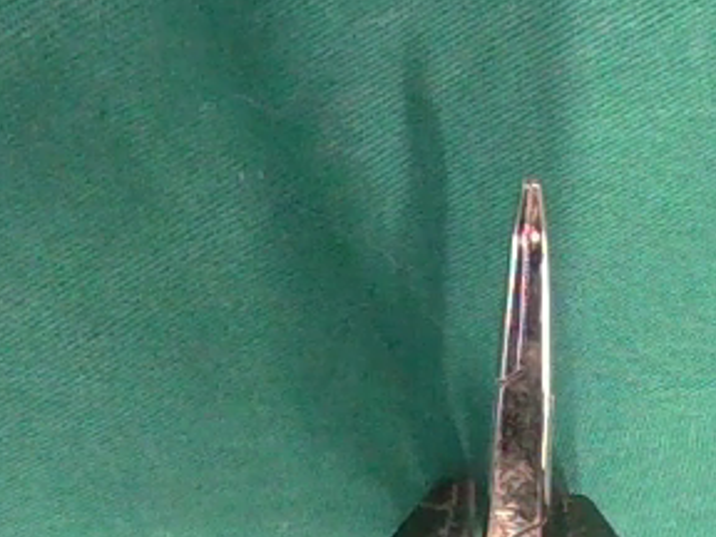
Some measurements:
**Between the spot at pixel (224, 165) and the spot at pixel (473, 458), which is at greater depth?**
The spot at pixel (473, 458) is further.

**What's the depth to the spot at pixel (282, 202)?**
The camera is 114 mm from the spot at pixel (282, 202).

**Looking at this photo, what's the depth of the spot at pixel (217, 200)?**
Roughly 113 mm.

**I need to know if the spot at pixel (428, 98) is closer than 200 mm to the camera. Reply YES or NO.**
YES.

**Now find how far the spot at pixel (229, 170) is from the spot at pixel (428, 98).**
approx 21 mm

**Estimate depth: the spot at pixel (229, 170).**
It's 111 mm away.

